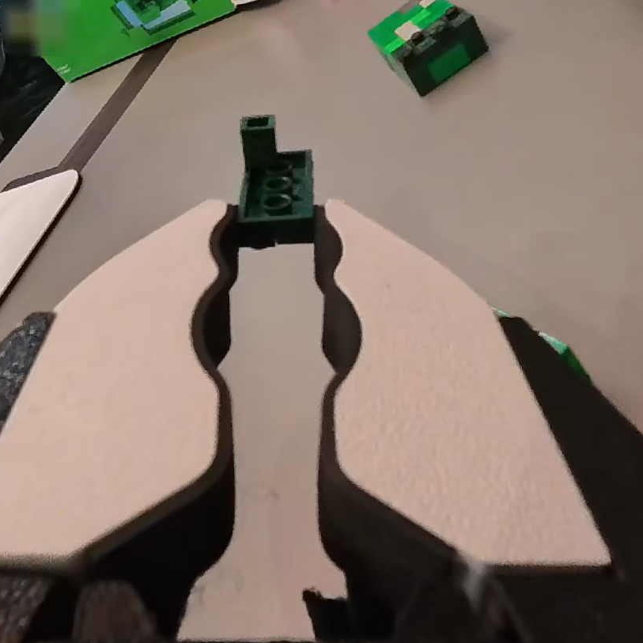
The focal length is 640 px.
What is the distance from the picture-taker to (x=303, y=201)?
0.443ft

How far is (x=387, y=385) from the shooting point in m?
0.086

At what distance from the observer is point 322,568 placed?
0.164 metres

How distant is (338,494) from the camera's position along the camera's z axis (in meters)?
0.074

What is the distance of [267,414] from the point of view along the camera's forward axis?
0.203 metres

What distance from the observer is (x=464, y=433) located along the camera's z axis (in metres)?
0.080

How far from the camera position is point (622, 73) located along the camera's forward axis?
0.672 feet
